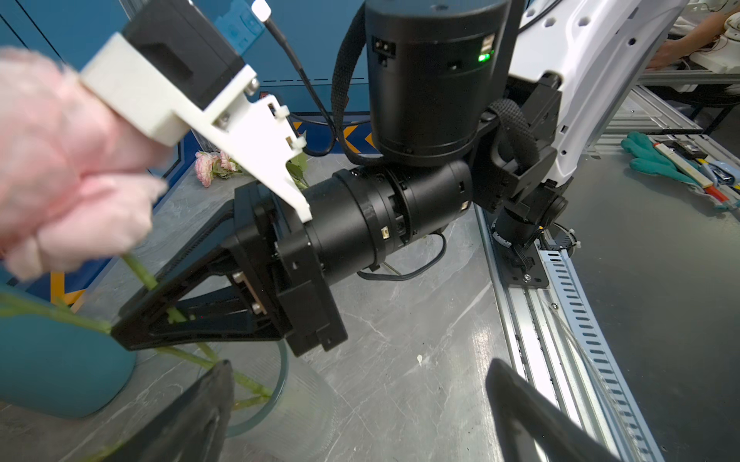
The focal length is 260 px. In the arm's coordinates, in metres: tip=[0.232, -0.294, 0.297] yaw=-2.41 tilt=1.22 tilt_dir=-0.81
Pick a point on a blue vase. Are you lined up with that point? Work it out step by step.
Blue vase: at (65, 368)
Spot straight below the gripper: (379, 450)
Error right in the picture ≈ -0.353 m
Error up in the picture ≈ 0.067 m
Picture right, in the arm's axes = (cos(yaw), sin(yaw)) = (cos(-2.41), sin(-2.41)) = (-0.744, -0.668)
Picture up, in the arm's axes = (-sin(yaw), cos(yaw)) = (0.668, -0.744)
Move = error right · picture right + error up · picture up = -0.353 · (-0.744, -0.668) + 0.067 · (0.668, -0.744) = (0.307, 0.186) m
Target = tip + move = (0.232, -0.294) + (0.307, 0.186) = (0.539, -0.108) m
Length of the move = √(0.307² + 0.186²) = 0.359 m
Lined up (within 0.02 m)? 0.359 ≥ 0.02, so no
